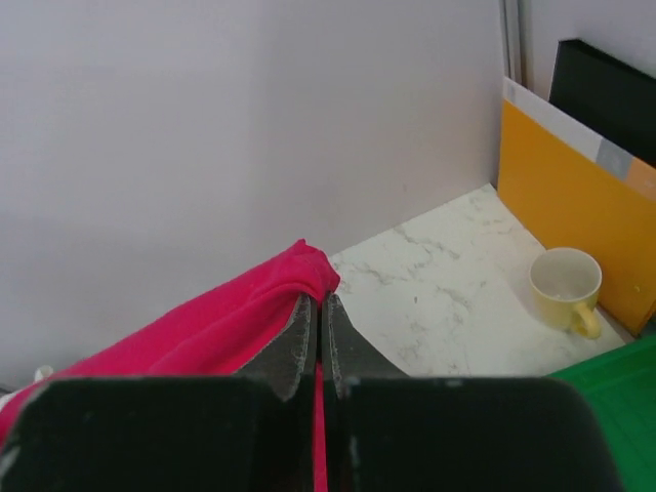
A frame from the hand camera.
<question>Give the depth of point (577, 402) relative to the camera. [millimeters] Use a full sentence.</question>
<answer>Seen from the camera, point (577, 402) lies at a depth of 33 mm.</answer>
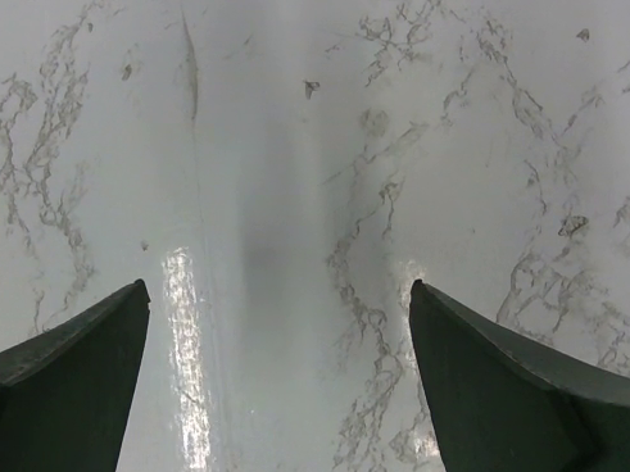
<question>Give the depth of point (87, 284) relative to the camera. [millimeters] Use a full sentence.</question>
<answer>Seen from the camera, point (87, 284) lies at a depth of 223 mm.</answer>
